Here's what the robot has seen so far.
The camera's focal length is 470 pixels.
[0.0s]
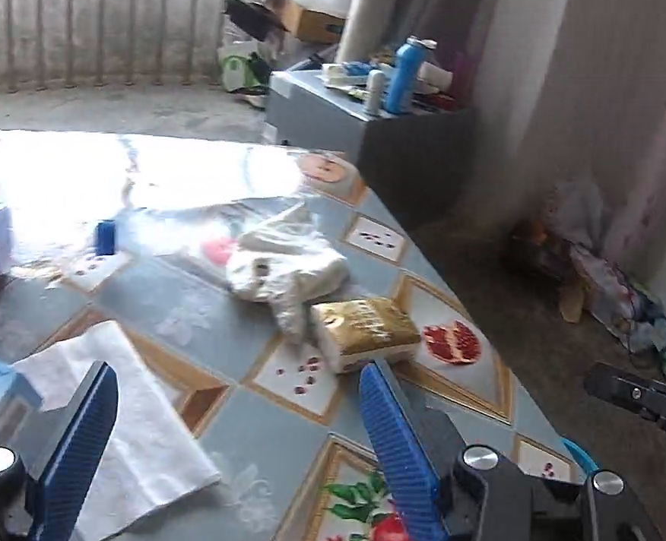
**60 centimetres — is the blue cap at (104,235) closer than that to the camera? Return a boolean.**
true

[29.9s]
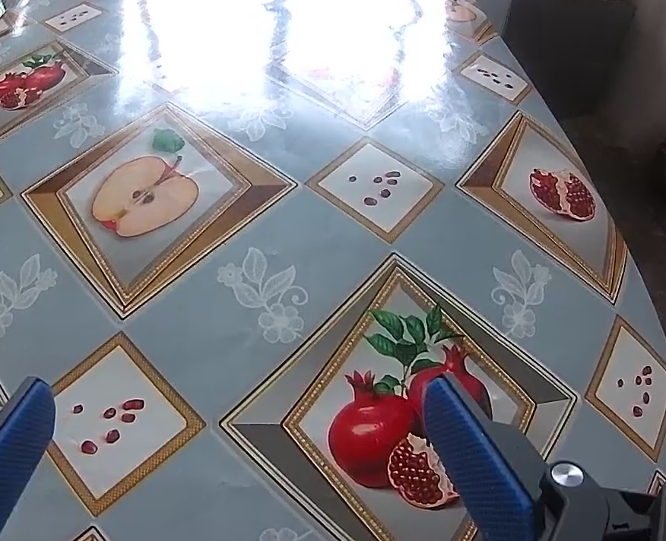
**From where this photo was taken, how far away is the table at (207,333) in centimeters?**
~22.5 centimetres

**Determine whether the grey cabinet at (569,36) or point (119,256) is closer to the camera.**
point (119,256)

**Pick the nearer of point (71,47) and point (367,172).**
point (367,172)

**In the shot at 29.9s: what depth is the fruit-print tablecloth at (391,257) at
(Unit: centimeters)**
~26.4 centimetres

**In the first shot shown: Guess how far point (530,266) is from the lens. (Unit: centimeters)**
~134.6 centimetres

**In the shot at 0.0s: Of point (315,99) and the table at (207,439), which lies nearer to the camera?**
the table at (207,439)

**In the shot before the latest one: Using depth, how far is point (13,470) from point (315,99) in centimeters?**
~112.3 centimetres

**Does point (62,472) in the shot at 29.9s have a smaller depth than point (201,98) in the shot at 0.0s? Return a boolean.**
true

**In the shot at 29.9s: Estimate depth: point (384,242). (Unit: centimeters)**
~27.0 centimetres

